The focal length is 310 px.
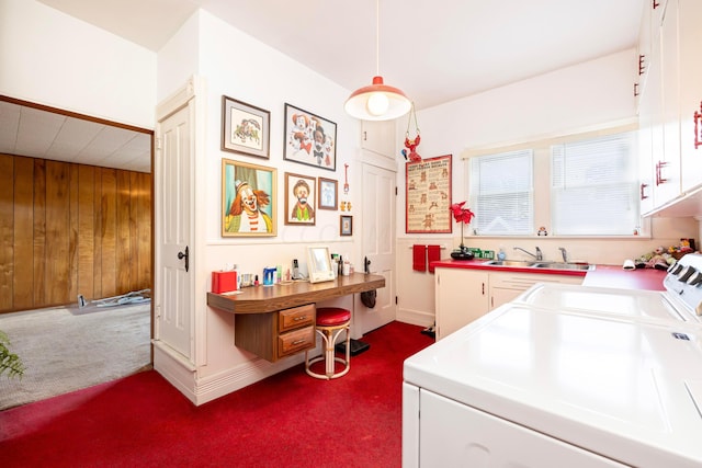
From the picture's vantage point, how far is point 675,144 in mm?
1274

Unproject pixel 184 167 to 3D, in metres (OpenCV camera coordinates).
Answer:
(-1.27, -0.51, 2.36)

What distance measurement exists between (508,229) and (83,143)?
19.2 feet

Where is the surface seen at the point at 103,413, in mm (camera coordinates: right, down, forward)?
(-1677, 1219, 2082)

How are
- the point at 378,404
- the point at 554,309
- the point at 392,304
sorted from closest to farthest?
the point at 554,309, the point at 378,404, the point at 392,304

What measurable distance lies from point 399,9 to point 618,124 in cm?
227

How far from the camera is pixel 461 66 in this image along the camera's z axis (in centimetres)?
304

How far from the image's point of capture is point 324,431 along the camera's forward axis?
6.22 feet

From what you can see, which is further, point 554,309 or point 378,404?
point 378,404

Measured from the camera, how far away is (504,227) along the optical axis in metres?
3.50

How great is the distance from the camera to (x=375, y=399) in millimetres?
2252

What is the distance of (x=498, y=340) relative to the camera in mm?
842

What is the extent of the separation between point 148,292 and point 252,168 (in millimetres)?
4907

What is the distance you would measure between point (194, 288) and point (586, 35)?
3.76 m

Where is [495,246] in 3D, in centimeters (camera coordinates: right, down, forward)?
(165, 14, 351)

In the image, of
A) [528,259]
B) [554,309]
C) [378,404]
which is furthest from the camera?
[528,259]

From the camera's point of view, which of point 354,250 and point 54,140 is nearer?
point 354,250

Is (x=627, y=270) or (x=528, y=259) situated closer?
(x=627, y=270)

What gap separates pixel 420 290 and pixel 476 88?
252 cm

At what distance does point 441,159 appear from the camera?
3906mm

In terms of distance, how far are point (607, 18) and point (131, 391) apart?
468cm

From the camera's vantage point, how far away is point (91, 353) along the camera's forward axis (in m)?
3.12

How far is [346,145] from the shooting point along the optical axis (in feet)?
11.2
